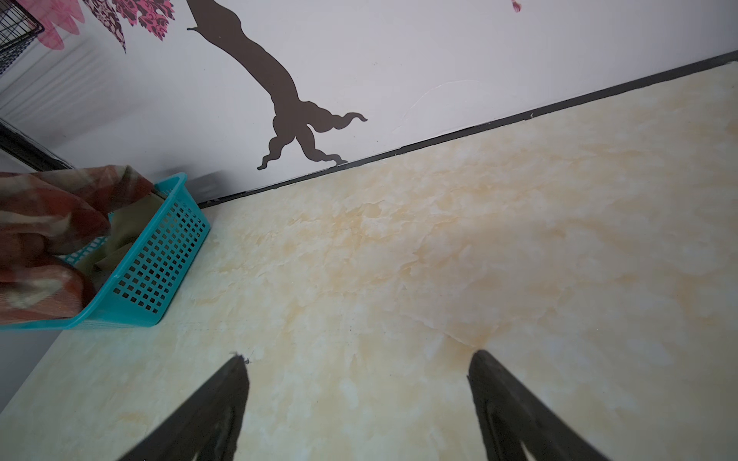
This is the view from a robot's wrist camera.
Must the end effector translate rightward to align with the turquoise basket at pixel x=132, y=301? Nope
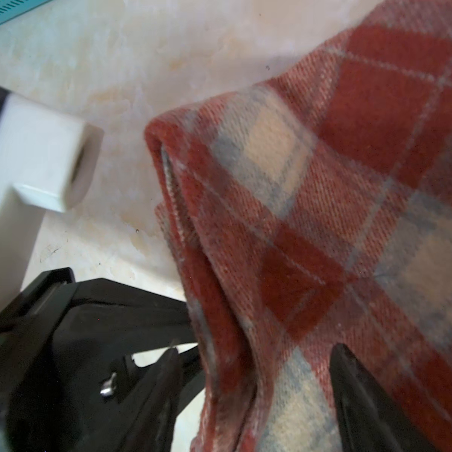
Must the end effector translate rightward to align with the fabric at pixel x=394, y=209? Yep
